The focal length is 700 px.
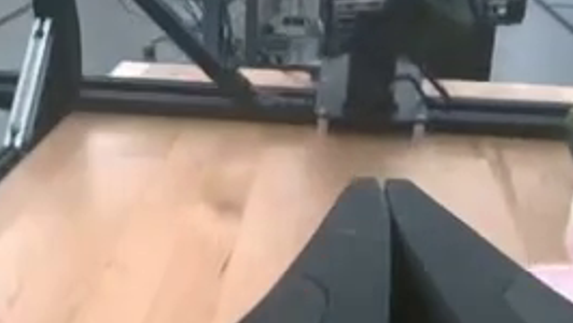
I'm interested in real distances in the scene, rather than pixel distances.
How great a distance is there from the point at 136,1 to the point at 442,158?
1.225 ft

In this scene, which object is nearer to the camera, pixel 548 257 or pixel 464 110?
pixel 548 257

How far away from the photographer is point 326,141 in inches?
30.26

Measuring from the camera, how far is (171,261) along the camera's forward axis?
55.2 centimetres

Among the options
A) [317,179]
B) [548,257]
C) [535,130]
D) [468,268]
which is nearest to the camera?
[468,268]

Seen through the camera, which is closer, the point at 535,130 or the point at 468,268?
the point at 468,268

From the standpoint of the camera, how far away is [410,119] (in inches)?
30.99

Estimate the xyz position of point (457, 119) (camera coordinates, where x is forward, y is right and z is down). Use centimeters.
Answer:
(79.5, 19.6, -4.9)

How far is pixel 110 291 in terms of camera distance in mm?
515

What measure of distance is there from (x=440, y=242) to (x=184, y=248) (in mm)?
499

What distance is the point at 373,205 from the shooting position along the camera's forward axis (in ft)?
0.32

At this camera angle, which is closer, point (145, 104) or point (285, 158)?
point (285, 158)

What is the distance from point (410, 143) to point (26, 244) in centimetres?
41.2

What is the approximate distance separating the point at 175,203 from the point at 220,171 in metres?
0.08

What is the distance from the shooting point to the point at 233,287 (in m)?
0.53

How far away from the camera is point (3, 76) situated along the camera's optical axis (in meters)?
0.86

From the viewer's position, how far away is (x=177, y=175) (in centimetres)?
68.7

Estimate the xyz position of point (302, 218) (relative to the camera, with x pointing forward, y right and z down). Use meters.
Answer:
(0.616, 0.015, 0.049)

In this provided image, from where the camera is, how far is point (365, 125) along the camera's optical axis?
0.80 metres

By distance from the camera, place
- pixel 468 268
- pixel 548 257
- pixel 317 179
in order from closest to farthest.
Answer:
1. pixel 468 268
2. pixel 548 257
3. pixel 317 179

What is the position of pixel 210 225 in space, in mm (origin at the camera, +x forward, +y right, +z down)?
(604, -65, 53)

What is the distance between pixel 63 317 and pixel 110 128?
340 millimetres

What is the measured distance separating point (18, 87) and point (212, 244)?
0.33 metres
